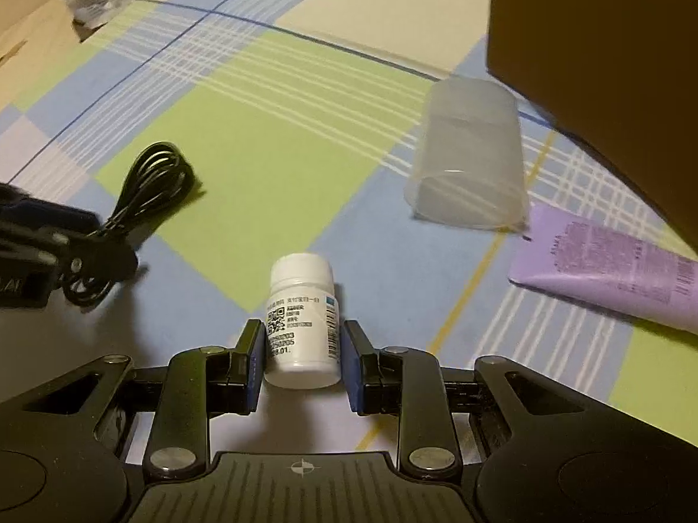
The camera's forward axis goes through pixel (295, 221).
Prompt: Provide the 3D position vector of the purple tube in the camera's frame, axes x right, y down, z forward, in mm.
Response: (111, 12, 161)

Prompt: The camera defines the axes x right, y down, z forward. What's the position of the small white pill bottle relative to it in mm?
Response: (0, 25, 137)

